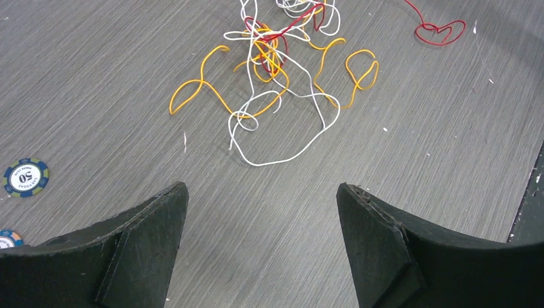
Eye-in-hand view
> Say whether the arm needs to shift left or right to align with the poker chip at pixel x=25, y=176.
left
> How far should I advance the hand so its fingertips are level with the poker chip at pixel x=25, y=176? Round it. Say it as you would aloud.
eight centimetres
